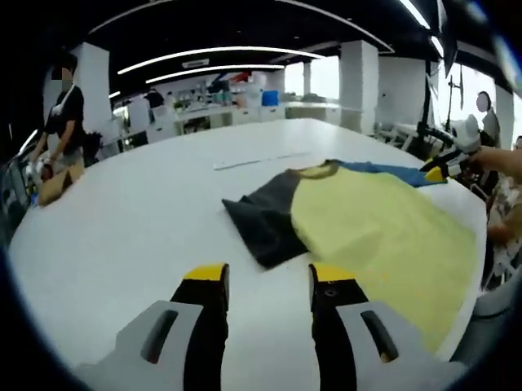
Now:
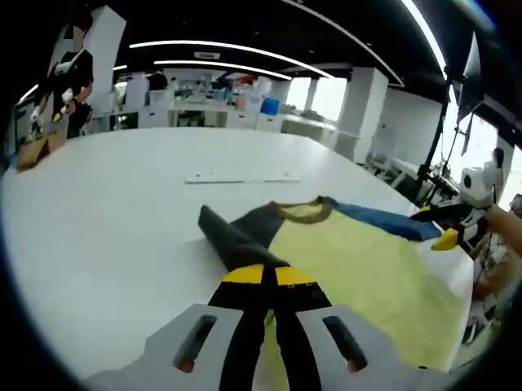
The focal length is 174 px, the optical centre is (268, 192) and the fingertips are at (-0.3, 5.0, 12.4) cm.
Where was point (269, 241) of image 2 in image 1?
[292, 194]
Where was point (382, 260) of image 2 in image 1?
[386, 196]
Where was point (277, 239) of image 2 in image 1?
[298, 193]
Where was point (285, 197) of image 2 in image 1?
[299, 165]
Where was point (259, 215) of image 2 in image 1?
[280, 179]
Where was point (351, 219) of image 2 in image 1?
[356, 172]
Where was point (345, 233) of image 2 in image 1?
[352, 181]
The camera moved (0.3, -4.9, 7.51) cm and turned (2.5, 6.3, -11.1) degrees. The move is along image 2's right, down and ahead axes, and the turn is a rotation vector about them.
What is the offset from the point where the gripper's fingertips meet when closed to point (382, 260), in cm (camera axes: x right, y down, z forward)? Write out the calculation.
Match in image 1: (386, 196)
Lens distortion: too large to triangulate
Depth by eye ≈ 23.5 cm
Right of the camera ≈ 19.9 cm
Down from the camera ≈ 11.8 cm
Offset = (right, down, depth) − fingertips = (19.9, 11.8, 23.5) − (-0.3, 5.0, 12.4) = (20.2, 6.8, 11.1) cm
Between the fingers? no
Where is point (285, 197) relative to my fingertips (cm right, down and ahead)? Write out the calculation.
Match in image 1: (299, 165)
Lens distortion: too large to triangulate
Depth by eye ≈ 36.3 cm
Right of the camera ≈ 3.7 cm
Down from the camera ≈ 1.1 cm
Offset = (right, down, depth) − fingertips = (3.7, 1.1, 36.3) − (-0.3, 5.0, 12.4) = (4.0, -3.9, 23.9) cm
Between the fingers? no
